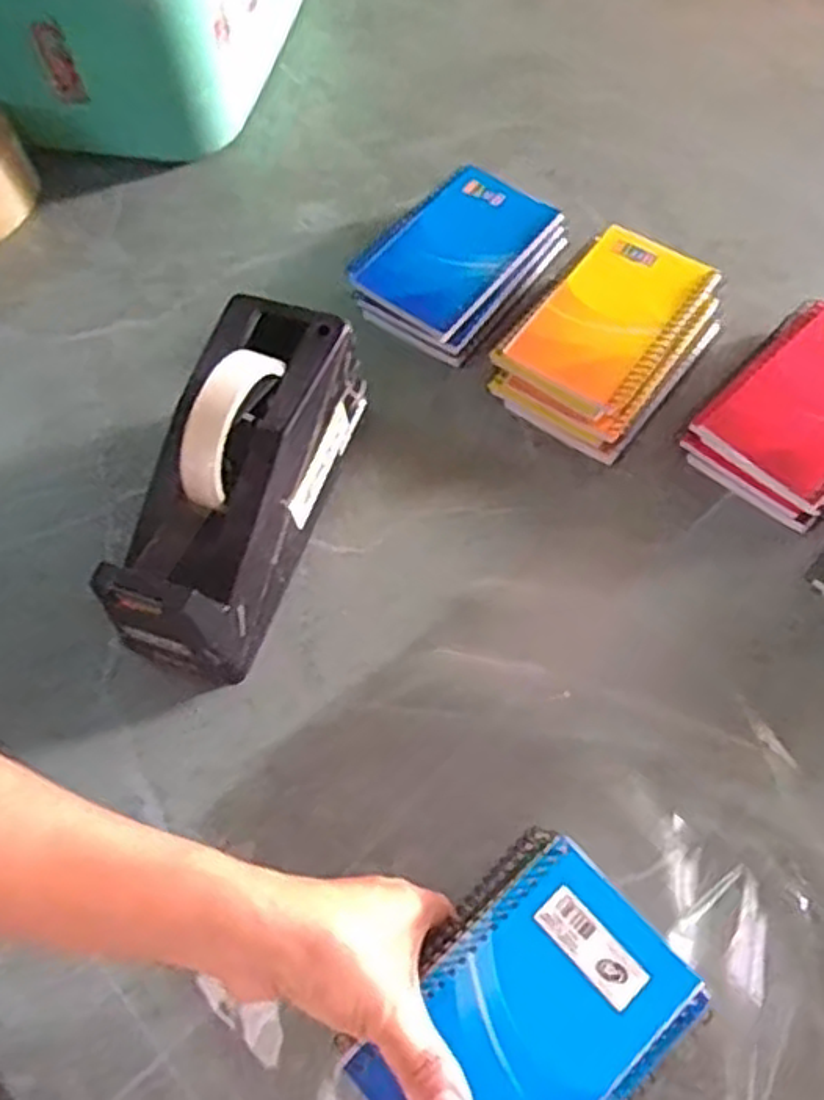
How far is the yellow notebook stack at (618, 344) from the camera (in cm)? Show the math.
Opposite edges: (681, 252), (538, 430)
Physical size ≈ 14.7 cm
Size in the image = √((681 - 538)² + (430 - 252)²) = 228 px
Focal length ≈ 880 px
Distance from the camera = focal length · physical size / size in the image = 880 · 14.7 / 228 = 56.7 cm
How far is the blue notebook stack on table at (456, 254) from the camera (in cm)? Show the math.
Opposite edges: (517, 188), (390, 333)
Physical size ≈ 13.2 cm
Size in the image = √((517 - 390)² + (333 - 188)²) = 193 px
Distance from the camera = focal length · physical size / size in the image = 880 · 13.2 / 193 = 60.2 cm
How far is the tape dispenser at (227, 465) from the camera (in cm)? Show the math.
Opposite edges: (315, 309), (154, 660)
Physical size ≈ 21.5 cm
Size in the image = √((315 - 154)² + (660 - 309)²) = 386 px
Distance from the camera = focal length · physical size / size in the image = 880 · 21.5 / 386 = 49.0 cm
